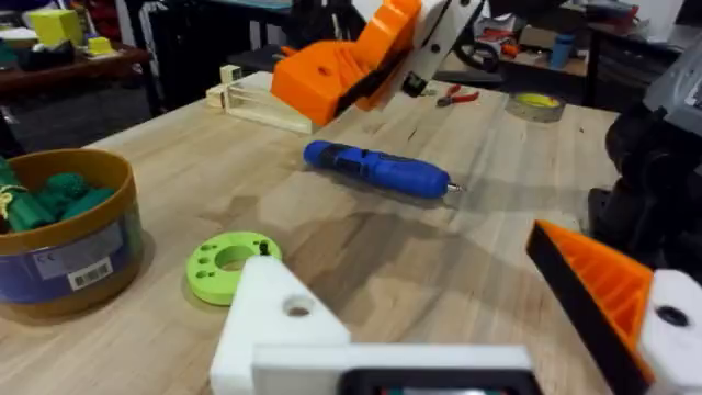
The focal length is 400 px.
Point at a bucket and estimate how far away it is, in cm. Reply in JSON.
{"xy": [69, 261], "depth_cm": 30.9}
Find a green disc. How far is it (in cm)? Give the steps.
Location: (221, 256)
Edge pixels: (194, 293), (259, 234)
Apparent span = √((259 - 194)² + (293 - 234)²) = 88 px
Real span ≈ 8.6 cm
Depth = focal length × real span / apparent span = 400 × 8.6 / 88 = 39.1 cm
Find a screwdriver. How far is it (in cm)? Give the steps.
Location: (410, 176)
Edge pixels: (303, 152), (461, 187)
Apparent span = √((461 - 303)² + (187 - 152)²) = 162 px
Real span ≈ 22.2 cm
Depth = focal length × real span / apparent span = 400 × 22.2 / 162 = 54.8 cm
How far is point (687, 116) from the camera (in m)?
0.323
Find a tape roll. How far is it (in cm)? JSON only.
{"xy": [538, 108], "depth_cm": 76.1}
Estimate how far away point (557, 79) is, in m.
1.823
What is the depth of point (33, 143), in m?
2.443
